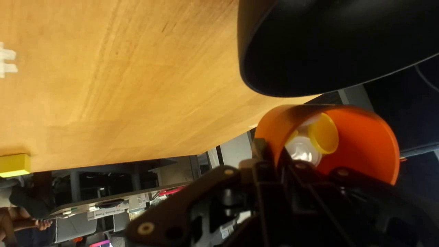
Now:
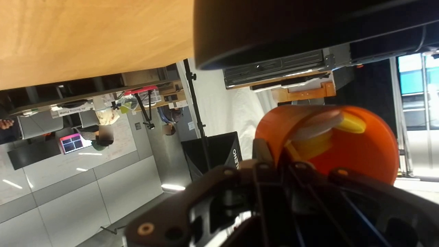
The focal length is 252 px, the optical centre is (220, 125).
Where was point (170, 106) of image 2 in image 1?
hidden
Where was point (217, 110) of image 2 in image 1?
hidden
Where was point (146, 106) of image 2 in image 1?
hidden
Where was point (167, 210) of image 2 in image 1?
on the gripper
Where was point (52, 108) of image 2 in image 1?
[90, 208]
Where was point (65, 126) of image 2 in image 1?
[97, 230]
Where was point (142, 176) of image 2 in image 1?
out of view
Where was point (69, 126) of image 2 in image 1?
[101, 230]
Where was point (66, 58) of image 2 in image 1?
[117, 130]
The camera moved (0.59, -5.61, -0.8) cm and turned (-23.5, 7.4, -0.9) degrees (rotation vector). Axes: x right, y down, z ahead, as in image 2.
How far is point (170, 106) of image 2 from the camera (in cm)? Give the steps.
In image 1: hidden, so can't triangulate
Depth by eye ≈ 278.3 cm
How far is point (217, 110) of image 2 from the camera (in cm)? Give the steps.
In image 1: hidden, so can't triangulate
Depth by eye ≈ 189.0 cm
